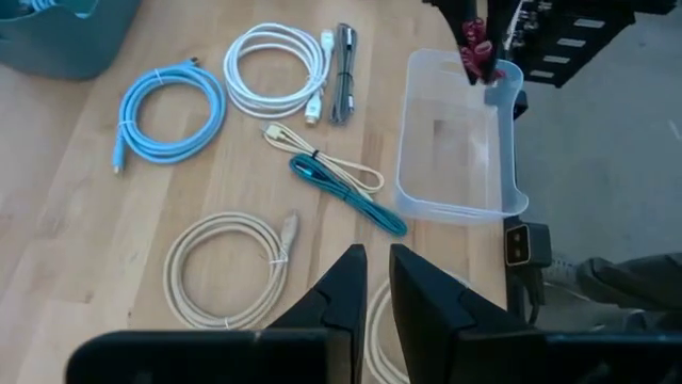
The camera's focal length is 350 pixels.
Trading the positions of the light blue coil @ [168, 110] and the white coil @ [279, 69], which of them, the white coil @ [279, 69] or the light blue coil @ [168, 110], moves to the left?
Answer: the white coil
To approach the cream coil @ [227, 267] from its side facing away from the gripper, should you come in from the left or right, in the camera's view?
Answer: left
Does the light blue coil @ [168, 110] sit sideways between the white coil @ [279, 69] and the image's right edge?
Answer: no
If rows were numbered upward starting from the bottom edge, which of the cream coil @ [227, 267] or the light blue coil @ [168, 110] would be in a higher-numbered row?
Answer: the light blue coil
